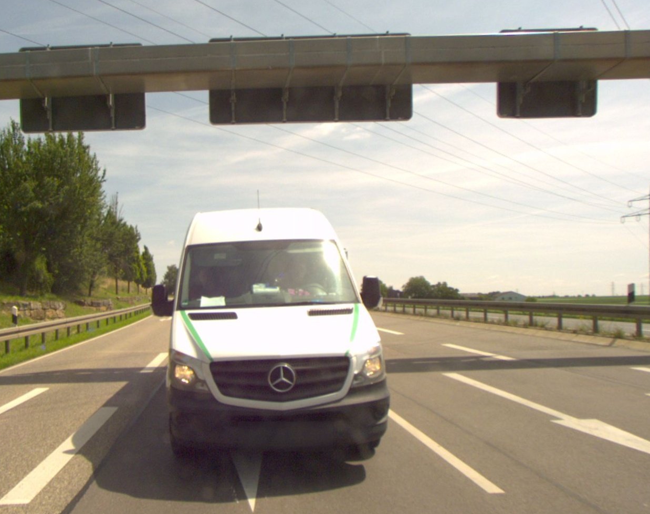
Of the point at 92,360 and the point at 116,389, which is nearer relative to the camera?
the point at 116,389

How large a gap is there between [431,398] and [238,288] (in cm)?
355

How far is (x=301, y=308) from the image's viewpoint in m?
4.80

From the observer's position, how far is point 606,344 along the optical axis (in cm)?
1288

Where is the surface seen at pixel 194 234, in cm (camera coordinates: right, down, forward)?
(-153, -27, 536)

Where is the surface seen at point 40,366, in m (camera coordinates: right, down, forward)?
(-6.87, 2.61, 10.20)

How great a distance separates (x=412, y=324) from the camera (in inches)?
852

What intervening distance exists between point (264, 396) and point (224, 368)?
403 mm

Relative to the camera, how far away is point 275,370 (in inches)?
142

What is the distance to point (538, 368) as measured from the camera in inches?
401

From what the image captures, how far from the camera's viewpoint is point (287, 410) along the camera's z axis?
3.54 metres

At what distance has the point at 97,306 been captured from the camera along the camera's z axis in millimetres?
28631

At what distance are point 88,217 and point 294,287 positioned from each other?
18.2 m

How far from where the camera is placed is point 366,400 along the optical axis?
3.83m

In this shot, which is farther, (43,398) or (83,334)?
(83,334)

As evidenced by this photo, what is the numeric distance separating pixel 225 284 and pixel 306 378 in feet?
7.95

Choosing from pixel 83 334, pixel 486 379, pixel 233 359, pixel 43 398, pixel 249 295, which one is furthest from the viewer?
pixel 83 334

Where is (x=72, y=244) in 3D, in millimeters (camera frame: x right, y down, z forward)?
(-11838, -677, 20523)

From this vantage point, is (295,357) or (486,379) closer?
(295,357)

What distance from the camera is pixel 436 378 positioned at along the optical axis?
8.99 meters

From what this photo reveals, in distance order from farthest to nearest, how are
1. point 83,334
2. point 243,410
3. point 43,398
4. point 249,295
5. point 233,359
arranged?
point 83,334, point 43,398, point 249,295, point 233,359, point 243,410

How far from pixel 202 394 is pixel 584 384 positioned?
23.2ft

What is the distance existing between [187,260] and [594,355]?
10.4 metres
